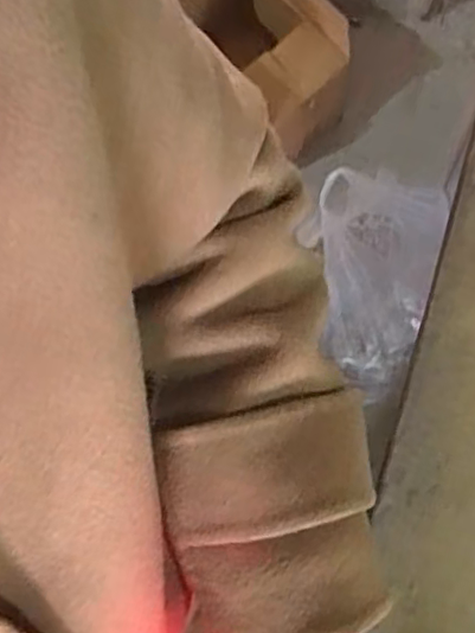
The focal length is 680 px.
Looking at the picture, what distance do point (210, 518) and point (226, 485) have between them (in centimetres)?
1.7

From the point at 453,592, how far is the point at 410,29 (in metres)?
1.19

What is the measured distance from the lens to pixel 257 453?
0.28 meters

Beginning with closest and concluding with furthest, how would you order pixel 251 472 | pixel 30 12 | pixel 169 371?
pixel 30 12
pixel 251 472
pixel 169 371

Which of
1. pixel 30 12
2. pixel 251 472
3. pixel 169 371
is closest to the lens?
pixel 30 12

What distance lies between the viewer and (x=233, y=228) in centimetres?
29.7

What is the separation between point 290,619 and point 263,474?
0.195ft

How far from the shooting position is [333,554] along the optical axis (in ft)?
0.89

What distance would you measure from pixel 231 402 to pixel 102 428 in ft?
0.29

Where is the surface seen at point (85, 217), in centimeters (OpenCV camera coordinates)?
(-3.7, -2.3, 17.6)

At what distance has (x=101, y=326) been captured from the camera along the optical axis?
19.1 centimetres

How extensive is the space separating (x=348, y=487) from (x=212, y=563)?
0.07m

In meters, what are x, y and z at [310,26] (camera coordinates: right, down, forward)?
(0.122, -0.447, 1.144)

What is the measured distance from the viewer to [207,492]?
0.28 m

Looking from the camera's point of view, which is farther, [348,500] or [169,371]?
[169,371]

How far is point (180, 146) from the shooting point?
0.25 m

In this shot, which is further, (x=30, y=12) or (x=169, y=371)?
(x=169, y=371)

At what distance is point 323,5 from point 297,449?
1.00 meters

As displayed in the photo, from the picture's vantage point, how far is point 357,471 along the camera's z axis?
289 millimetres

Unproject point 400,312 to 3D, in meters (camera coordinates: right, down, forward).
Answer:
(0.230, 0.000, 0.934)

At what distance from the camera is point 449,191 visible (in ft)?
2.87

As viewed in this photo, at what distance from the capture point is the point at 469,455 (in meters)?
0.39
